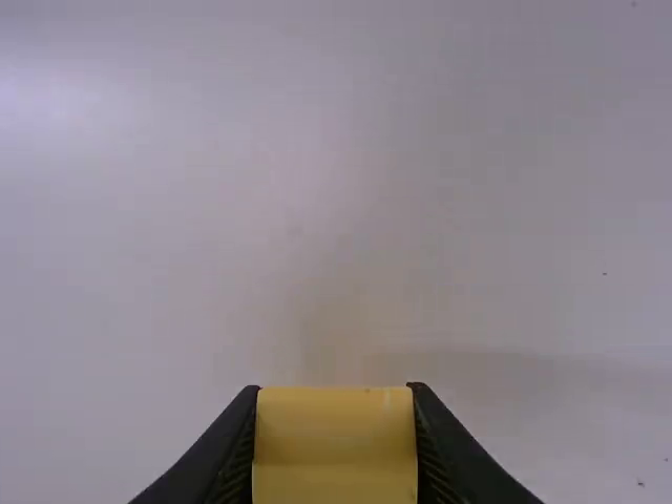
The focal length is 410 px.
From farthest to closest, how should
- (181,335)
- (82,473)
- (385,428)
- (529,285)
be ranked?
(82,473) > (181,335) > (529,285) > (385,428)

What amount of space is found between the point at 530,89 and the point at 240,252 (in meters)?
0.08

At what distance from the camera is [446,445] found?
6.6cm

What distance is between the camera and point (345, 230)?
10.9 cm

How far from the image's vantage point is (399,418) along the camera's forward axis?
84mm

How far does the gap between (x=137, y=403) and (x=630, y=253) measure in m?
0.15

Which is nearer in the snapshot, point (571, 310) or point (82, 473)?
point (571, 310)

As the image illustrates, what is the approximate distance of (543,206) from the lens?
100 mm

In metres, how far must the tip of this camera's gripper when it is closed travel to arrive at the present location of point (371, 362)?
0.03

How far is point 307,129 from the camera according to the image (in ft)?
0.34

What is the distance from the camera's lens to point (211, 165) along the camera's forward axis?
110mm

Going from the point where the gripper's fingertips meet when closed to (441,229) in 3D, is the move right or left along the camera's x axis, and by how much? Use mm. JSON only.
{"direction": "right", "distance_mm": 26}

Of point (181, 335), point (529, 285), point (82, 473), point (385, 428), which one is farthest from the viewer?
point (82, 473)

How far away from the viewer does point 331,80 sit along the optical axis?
100 millimetres

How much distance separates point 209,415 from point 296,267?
0.06 meters

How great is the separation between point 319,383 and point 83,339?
0.258 feet

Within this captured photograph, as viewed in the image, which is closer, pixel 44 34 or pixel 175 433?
pixel 44 34

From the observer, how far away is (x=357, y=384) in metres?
0.12

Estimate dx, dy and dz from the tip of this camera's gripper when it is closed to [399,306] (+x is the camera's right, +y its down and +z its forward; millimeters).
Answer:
(16, -21, 18)

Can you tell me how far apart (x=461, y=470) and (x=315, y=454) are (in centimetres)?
3.3

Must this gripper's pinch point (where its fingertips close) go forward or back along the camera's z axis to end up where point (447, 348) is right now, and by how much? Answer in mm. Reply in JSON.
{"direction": "forward", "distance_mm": 19}

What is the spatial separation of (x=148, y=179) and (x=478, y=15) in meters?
0.09

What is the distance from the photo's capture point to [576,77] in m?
0.09

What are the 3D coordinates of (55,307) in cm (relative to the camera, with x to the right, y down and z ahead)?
(-9.1, 1.6, 13.1)

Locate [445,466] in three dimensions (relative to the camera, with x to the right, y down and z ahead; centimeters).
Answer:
(1.8, 3.4, 6.7)

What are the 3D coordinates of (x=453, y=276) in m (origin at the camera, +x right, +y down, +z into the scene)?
(0.030, 0.005, 0.108)

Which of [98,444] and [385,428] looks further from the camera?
[98,444]
